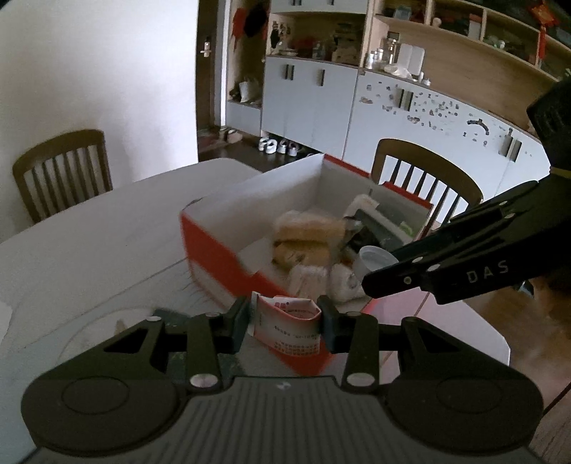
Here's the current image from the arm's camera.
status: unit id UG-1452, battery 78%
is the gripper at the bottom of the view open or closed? it looks closed around a pale, shiny item.
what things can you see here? black grippers, an open box with items in it, a grey table, wooden chairs, white cabinets, shelves
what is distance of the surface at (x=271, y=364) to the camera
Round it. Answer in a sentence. The range from the camera to the surface at (x=271, y=364) is 0.26 meters.
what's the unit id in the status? the unit id is UG-1452.
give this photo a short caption robot grippers working at an open box on a table
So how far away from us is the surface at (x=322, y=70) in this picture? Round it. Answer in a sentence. The estimated depth of the surface at (x=322, y=70) from the camera is 1.85 meters.
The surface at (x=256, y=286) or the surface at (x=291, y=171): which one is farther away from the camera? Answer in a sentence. From the camera's viewpoint, the farther of the surface at (x=256, y=286) and the surface at (x=291, y=171) is the surface at (x=291, y=171).
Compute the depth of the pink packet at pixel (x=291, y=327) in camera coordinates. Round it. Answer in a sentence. Relative to the camera, the pink packet at pixel (x=291, y=327) sits at a depth of 0.13 meters.
